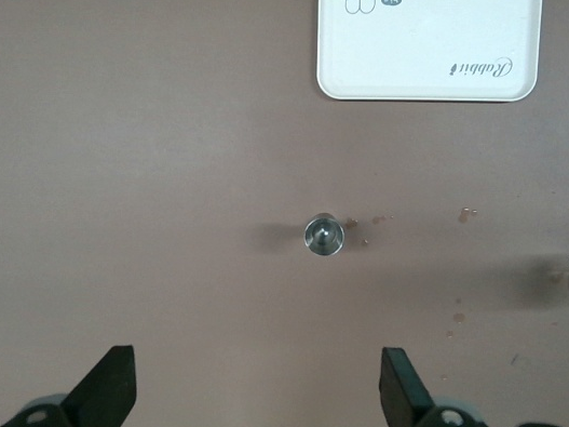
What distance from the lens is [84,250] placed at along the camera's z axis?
0.640 m

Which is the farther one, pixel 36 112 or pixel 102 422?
pixel 36 112

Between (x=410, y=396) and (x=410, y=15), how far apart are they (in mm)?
594

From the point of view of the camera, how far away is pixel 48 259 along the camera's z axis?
2.112 feet

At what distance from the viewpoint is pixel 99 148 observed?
62.4 centimetres

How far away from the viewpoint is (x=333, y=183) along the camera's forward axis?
0.617 meters

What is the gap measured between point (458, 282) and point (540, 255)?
0.126 m

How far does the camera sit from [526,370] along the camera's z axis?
24.91 inches

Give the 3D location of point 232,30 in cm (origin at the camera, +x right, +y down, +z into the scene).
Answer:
(-7.5, -26.3, 60.1)

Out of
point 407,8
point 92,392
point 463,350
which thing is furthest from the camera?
point 463,350

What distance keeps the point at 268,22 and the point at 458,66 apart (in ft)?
0.914

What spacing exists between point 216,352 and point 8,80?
517 millimetres

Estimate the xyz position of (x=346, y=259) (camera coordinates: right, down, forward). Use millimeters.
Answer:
(92, 69, 627)

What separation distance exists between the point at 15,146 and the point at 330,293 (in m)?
0.526

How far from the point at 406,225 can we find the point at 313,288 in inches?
6.57

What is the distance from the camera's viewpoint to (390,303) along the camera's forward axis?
63.1cm

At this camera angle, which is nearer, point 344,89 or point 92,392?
point 92,392

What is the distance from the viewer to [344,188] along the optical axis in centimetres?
61.7

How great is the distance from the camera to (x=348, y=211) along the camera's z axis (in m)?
0.620

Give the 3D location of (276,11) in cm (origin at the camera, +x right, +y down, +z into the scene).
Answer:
(-1.1, -28.9, 59.6)

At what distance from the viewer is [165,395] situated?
65.9 centimetres

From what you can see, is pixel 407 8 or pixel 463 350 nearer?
pixel 407 8

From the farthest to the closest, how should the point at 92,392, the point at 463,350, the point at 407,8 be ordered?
the point at 463,350 → the point at 407,8 → the point at 92,392
